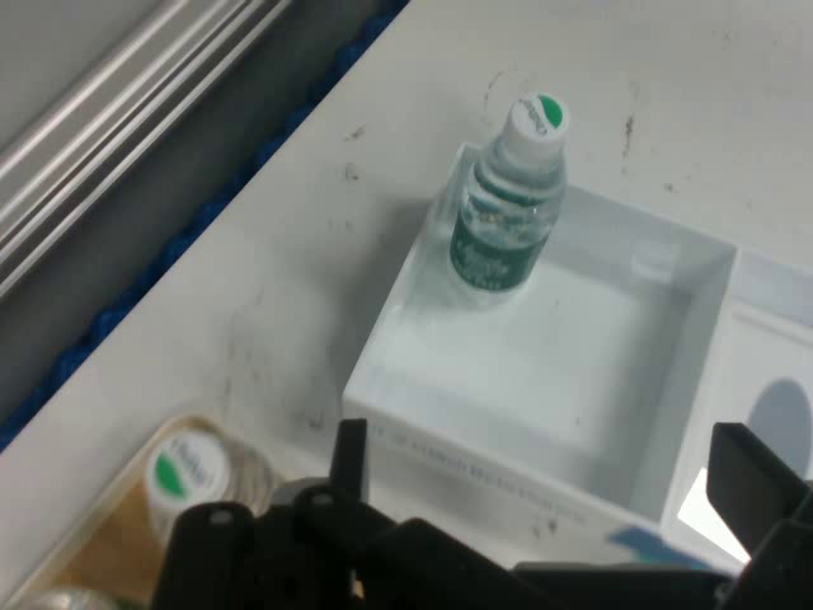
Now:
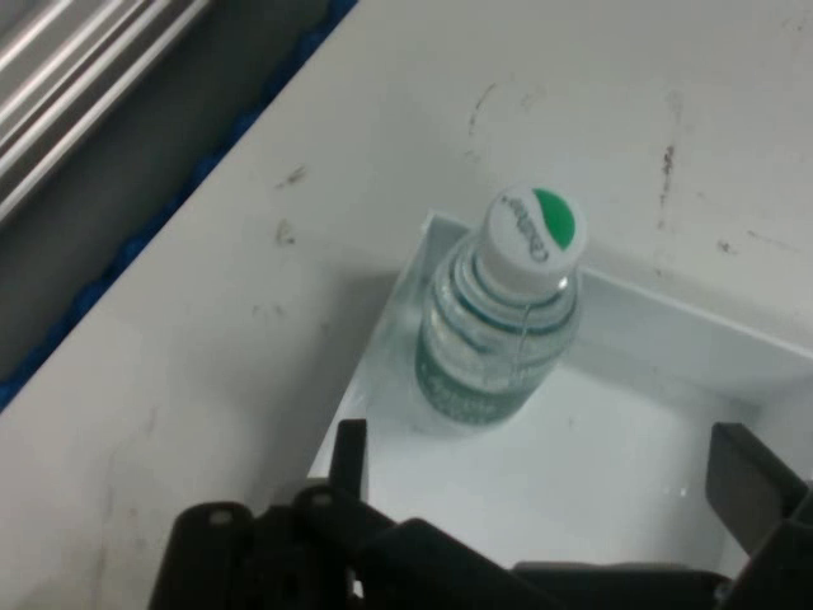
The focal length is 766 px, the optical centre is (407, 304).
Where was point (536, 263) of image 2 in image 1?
[540, 135]
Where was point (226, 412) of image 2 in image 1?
[312, 292]
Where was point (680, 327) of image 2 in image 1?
[634, 226]
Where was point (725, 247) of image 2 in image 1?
[670, 187]
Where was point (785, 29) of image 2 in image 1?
[717, 37]
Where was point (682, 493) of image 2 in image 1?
[637, 350]
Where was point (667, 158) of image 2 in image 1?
[628, 125]
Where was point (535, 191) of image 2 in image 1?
[538, 96]
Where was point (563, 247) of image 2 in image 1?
[555, 126]
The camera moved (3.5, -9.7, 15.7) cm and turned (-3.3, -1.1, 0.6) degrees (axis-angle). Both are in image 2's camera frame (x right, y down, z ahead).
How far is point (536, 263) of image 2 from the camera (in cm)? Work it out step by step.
Match in image 1: (540, 135)
Lens distortion: small
Corrected for the turn = (540, 135) rotated by (3.3, 1.1, -0.6) degrees = (555, 86)
Parallax in y = 86 − 263 = -177 px
Pixels from centre = 86 − 304 = -218 px
Depth = (focal length × move down − pixels from centre × move ahead) ÷ parallax = (766 × (-9.7) − (-218) × 15.7) ÷ (-177) = (-7430.2 − (-3422.6)) ÷ (-177) = -4007.6 ÷ (-177) = 22.6 cm
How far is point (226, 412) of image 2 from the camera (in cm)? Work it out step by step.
Match in image 1: (312, 292)
Lens distortion: small
Corrected for the turn = (312, 292) rotated by (3.3, 1.1, -0.6) degrees = (326, 249)
Parallax in y = 249 − 412 = -163 px
Pixels from centre = 249 − 304 = -55 px
Depth = (focal length × move down − pixels from centre × move ahead) ÷ parallax = (766 × (-9.7) − (-55) × 15.7) ÷ (-163) = (-7430.2 − (-863.5)) ÷ (-163) = -6566.7 ÷ (-163) = 40.3 cm
